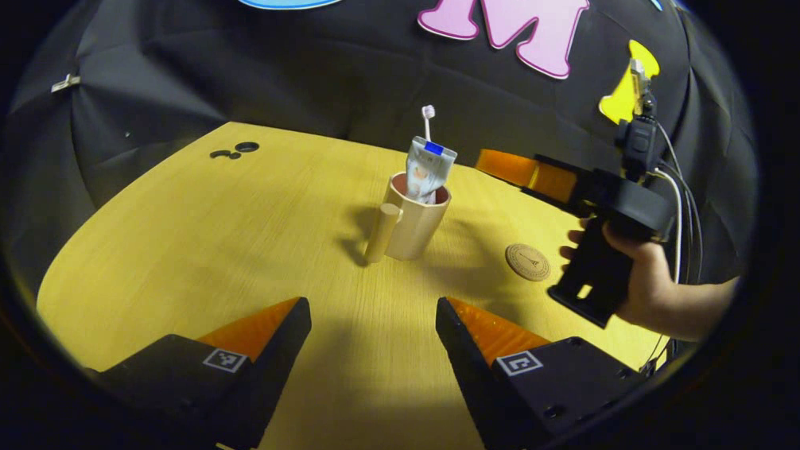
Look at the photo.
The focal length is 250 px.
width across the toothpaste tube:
4.6 cm
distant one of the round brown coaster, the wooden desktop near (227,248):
The round brown coaster
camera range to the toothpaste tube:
26.6 cm
